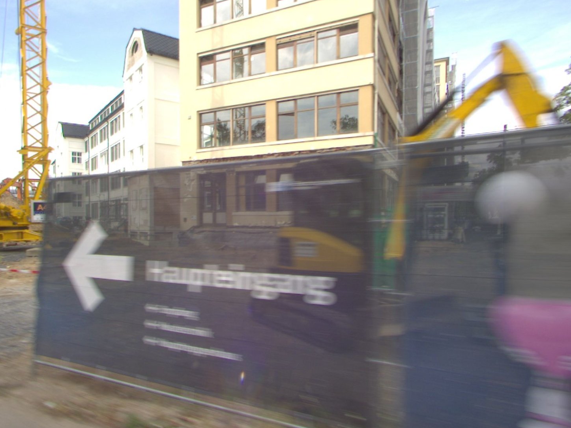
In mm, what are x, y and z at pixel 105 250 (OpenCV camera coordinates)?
(-1647, 319, 3409)

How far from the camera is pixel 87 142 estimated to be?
73809 millimetres

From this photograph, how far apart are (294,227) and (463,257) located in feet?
3.44

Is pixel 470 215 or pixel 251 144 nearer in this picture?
pixel 470 215

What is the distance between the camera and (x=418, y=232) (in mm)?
2411

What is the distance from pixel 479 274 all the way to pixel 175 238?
218 centimetres

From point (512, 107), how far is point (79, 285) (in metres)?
4.98

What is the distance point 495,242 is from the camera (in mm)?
2217

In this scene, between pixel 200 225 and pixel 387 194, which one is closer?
pixel 387 194

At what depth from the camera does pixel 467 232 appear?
2313mm

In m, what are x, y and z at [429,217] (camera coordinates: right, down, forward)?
(0.84, 0.02, 2.38)

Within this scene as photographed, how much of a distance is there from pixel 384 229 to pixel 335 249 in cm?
33

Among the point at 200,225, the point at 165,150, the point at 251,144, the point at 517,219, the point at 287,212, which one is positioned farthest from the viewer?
the point at 165,150

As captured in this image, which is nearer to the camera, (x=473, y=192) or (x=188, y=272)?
(x=473, y=192)

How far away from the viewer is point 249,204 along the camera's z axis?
113 inches

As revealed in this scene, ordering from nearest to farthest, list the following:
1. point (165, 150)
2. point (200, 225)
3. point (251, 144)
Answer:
point (200, 225), point (251, 144), point (165, 150)

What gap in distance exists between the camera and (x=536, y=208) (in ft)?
7.13

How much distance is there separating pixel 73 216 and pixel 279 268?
226 cm

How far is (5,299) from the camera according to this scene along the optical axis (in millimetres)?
7446

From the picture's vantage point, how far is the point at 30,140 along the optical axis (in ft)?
57.8

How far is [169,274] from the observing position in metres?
3.12

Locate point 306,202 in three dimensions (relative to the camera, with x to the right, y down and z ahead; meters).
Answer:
(0.14, -0.08, 2.71)

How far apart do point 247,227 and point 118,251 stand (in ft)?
4.35
